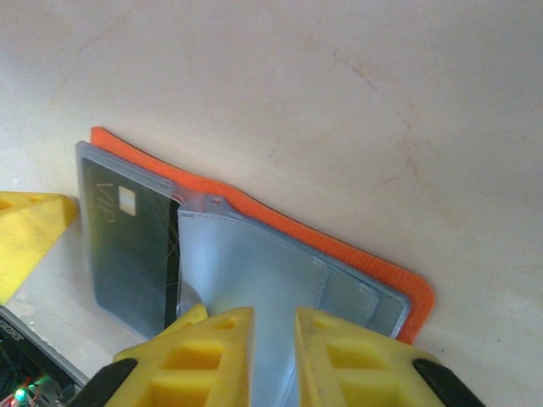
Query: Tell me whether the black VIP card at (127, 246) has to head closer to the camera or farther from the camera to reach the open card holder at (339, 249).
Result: Closer.
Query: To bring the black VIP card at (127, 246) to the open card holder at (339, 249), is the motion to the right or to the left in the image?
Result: Right.
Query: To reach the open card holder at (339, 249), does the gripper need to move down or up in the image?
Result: Up.
